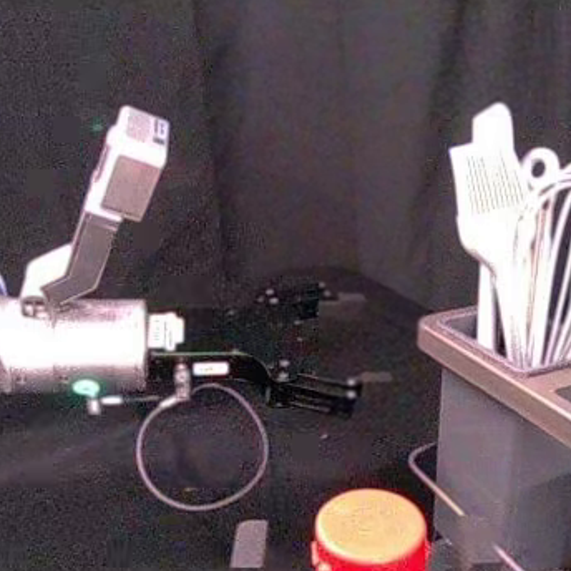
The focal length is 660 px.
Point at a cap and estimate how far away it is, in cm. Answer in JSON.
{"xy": [369, 550], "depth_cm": 13.9}
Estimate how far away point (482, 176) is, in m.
0.285
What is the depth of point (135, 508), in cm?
44.0
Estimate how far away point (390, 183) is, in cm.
89.5
